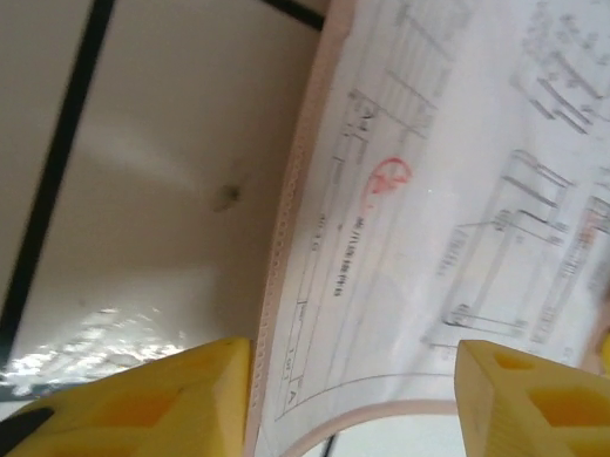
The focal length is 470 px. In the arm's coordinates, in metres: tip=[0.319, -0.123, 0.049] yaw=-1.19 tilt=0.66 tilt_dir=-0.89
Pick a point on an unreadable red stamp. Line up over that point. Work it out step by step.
Unreadable red stamp: at (392, 172)
Where the gripper would land: (266, 288)
Offset right in the image ≈ 0.044 m
Offset up in the image ≈ 0.026 m
Image right, in the arm's axes = (cos(yaw), sin(yaw)) = (cos(-1.19), sin(-1.19)) = (0.372, -0.928)
Image up, in the arm's axes = (-sin(yaw), cos(yaw)) = (0.928, 0.372)
Move = offset right × image right + offset up × image up = 0.044 × (0.372, -0.928) + 0.026 × (0.928, 0.372) = (0.040, -0.031) m
Target = tip + move = (0.319, -0.123) + (0.040, -0.031) = (0.359, -0.154) m
Distance to move = √(0.040² + (-0.031)²) = 0.051 m
Lined up already (within 0.02 m)? 0.051 ≥ 0.02, so no
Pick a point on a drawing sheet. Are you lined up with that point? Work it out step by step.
Drawing sheet: at (520, 46)
Where the gripper would land: (266, 288)
Offset right in the image ≈ 0.098 m
Offset up in the image ≈ 0.063 m
Image right, in the arm's axes = (cos(yaw), sin(yaw)) = (cos(-1.19), sin(-1.19)) = (0.372, -0.928)
Image up, in the arm's axes = (-sin(yaw), cos(yaw)) = (0.928, 0.372)
Move = offset right × image right + offset up × image up = 0.098 × (0.372, -0.928) + 0.063 × (0.928, 0.372) = (0.095, -0.068) m
Target = tip + move = (0.319, -0.123) + (0.095, -0.068) = (0.414, -0.191) m
Distance to move = √(0.095² + (-0.068)²) = 0.117 m
Lined up (within 0.02 m)? 0.117 ≥ 0.02, so no
